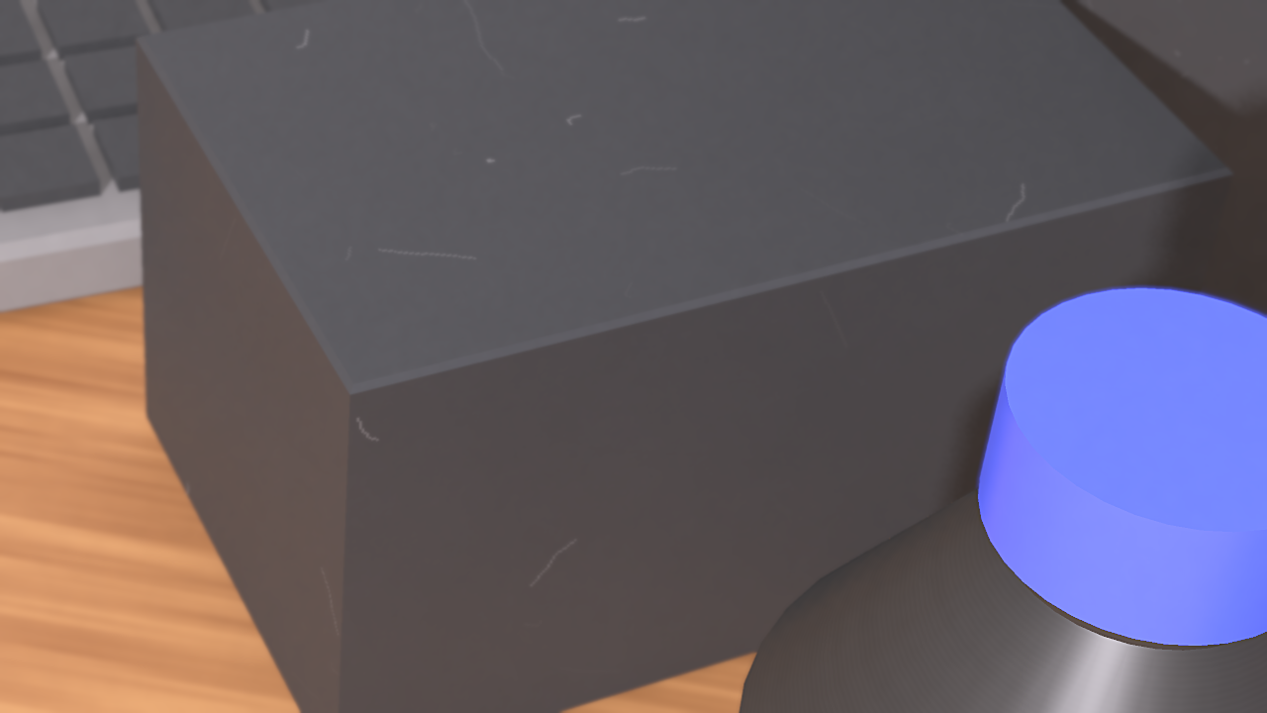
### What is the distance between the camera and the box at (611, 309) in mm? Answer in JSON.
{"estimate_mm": 354}

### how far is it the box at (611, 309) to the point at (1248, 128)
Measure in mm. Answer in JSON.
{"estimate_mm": 143}

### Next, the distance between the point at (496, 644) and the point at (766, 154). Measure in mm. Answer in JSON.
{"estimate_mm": 76}

